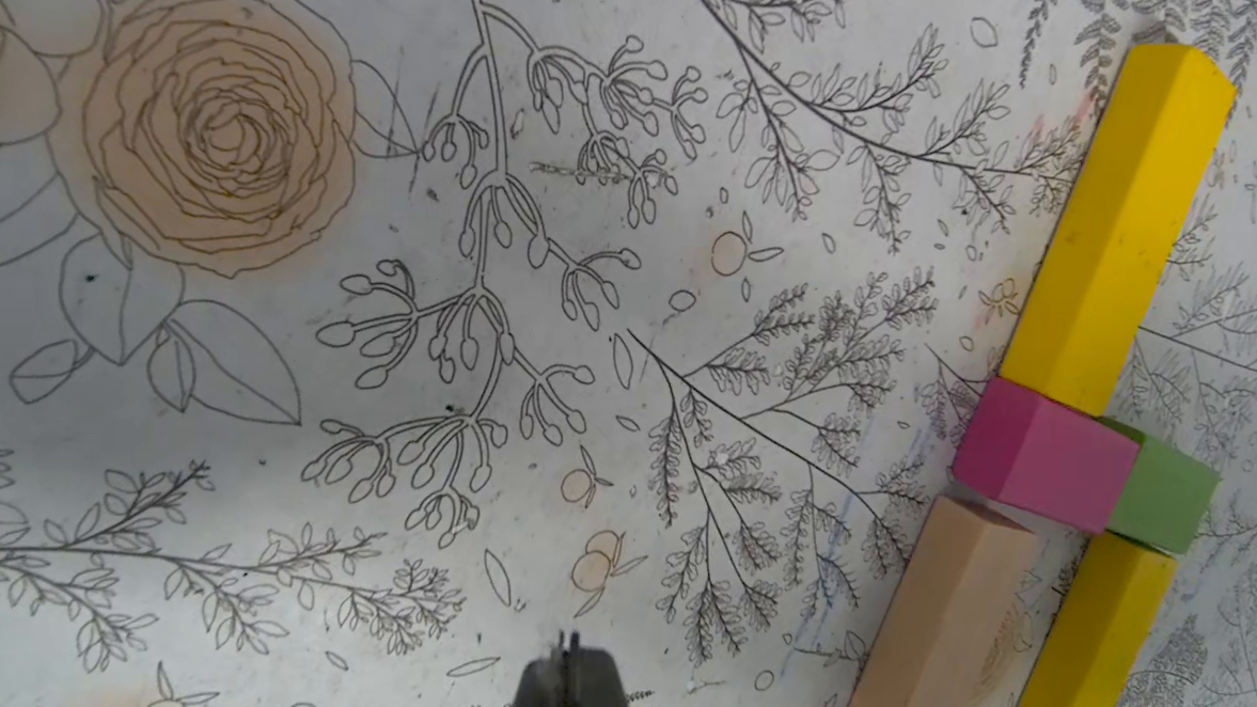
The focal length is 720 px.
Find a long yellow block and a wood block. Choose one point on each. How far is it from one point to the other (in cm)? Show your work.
Long yellow block: pixel (1175, 96), depth ≈ 18.5 cm
Wood block: pixel (968, 563), depth ≈ 19.7 cm
Difference in the image plane ≈ 12.5 cm
Depth difference = 19.7 - 18.5 = 1.2 cm
Straight-line distance = √(difference in the image plane² + depth difference²) = √(12.5² + 1.2²) = 12.6 cm
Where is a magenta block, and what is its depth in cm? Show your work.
Pixel: (1047, 461)
Edges: (1022, 507), (1068, 407)
Size in pixels = √((1068 - 1022)² + (507 - 407)²) = 110 px
Physical size ≈ 2.9 cm
Distance from the camera = focal length × physical size / size in pixels = 720 × 2.9 / 110 = 19.0 cm
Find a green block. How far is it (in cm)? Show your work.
Pixel: (1160, 509)
Edges: (1125, 538), (1163, 441)
Size in pixels = √((1163 - 1125)² + (538 - 441)²) = 104 px
Physical size ≈ 3.2 cm
Distance from the camera = focal length × physical size / size in pixels = 720 × 3.2 / 104 = 22.2 cm
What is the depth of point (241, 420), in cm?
11.5
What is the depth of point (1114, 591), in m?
0.24
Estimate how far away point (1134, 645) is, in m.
0.26
